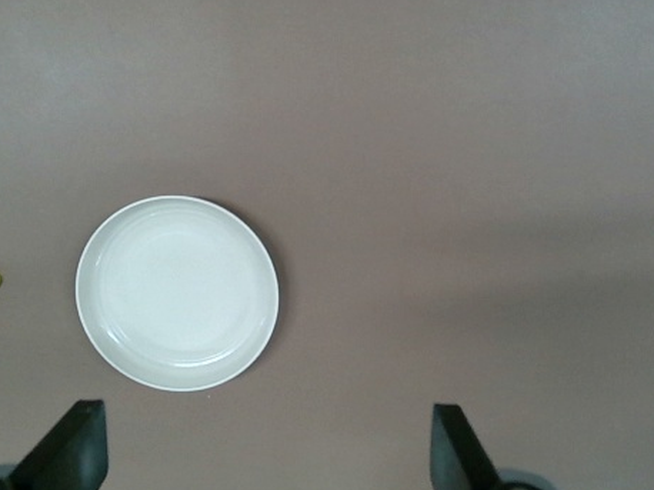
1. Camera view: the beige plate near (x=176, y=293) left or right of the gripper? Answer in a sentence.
Compared with the jaws, the beige plate near (x=176, y=293) is off to the left.
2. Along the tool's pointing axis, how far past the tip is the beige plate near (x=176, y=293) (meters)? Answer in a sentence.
The beige plate near (x=176, y=293) lies ahead of the gripper tips, along the gripper axis, by 0.390 meters.
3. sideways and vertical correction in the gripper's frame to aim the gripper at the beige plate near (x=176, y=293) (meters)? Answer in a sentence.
The sideways and vertical offset from the gripper's axis to the beige plate near (x=176, y=293) is 0.121 meters to the left and 0.065 meters down.
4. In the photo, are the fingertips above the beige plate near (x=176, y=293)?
No.
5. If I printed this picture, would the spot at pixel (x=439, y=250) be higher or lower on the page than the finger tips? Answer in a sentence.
In the picture, the spot at pixel (x=439, y=250) appears higher than the finger tips.
